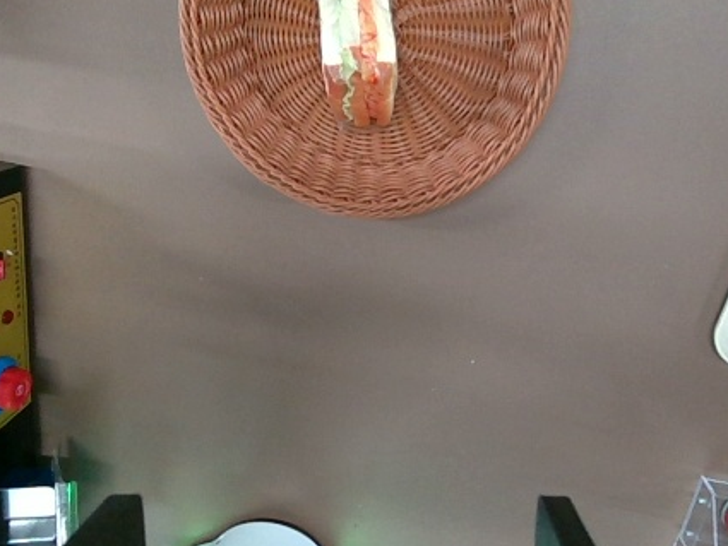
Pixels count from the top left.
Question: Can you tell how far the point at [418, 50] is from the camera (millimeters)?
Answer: 546 millimeters.

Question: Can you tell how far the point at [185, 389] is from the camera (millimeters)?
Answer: 699 millimeters.

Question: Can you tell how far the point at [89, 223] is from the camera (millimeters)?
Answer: 651 millimeters.

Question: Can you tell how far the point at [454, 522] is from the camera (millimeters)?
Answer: 707 millimeters.

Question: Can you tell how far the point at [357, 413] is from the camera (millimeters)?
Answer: 679 millimeters.

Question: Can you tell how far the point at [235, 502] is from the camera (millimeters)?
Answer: 739 millimeters.

